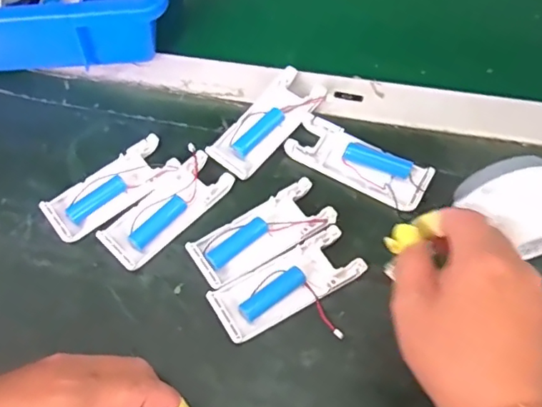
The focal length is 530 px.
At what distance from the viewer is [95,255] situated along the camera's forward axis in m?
0.37

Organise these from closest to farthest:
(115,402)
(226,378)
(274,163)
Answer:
(115,402) < (226,378) < (274,163)

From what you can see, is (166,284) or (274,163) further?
(274,163)

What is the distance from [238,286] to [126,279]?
80 millimetres

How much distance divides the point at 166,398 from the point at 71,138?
23.2cm

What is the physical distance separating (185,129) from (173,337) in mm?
170

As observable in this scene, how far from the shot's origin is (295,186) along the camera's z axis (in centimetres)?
40.1

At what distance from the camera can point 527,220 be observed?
35.7 cm

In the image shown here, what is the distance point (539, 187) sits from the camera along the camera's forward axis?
14.38 inches

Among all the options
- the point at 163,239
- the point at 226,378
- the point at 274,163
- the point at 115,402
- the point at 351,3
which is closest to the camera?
the point at 115,402

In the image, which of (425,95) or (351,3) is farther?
(351,3)

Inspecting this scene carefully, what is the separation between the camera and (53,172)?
0.40 metres

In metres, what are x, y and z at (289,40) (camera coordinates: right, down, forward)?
(0.021, -0.248, 0.828)

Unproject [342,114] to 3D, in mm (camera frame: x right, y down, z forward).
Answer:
(54, -72, 446)

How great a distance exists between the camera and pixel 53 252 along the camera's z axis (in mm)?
368

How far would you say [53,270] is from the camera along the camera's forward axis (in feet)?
1.19

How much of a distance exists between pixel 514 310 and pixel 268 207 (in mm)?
174

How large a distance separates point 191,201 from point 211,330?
0.321 feet

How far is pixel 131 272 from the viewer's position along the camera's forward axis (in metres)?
0.36

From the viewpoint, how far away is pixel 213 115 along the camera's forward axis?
0.43 meters

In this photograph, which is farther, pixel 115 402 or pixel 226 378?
pixel 226 378

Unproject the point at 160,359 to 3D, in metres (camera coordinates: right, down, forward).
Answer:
(-0.075, 0.104, 0.339)

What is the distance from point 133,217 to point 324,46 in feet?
1.87
